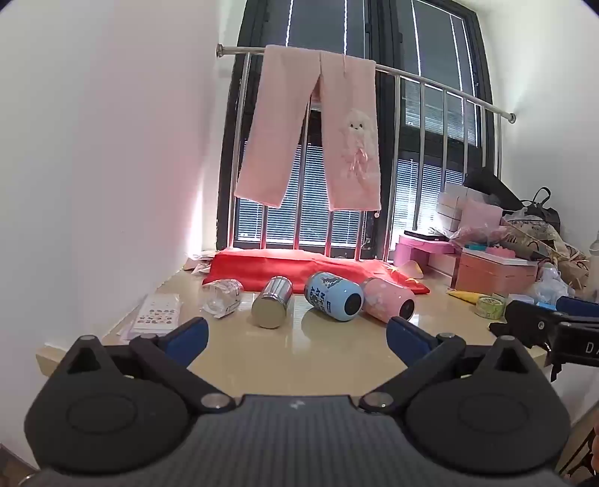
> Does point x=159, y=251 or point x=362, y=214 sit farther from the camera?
That's point x=362, y=214.
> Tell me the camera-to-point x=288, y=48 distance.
It's 94.1 cm away.
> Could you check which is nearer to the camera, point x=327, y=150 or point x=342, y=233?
Point x=327, y=150 sits closer.
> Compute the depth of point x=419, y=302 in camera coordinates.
The depth is 70.1 cm.
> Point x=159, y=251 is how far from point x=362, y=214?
79.6 cm
